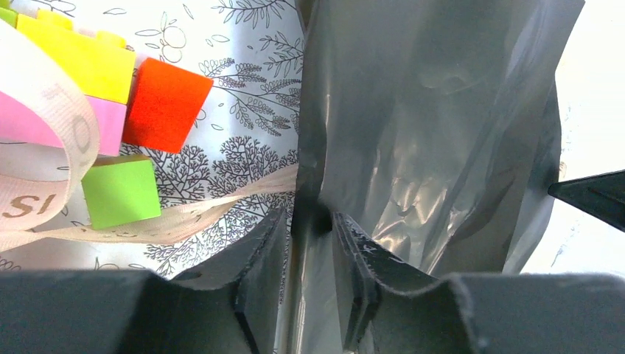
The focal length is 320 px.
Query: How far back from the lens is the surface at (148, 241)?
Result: 13.3 cm
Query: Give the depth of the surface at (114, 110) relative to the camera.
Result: 11.2 cm
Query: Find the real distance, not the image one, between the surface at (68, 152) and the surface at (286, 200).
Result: 12.4 cm
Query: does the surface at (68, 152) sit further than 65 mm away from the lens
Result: yes
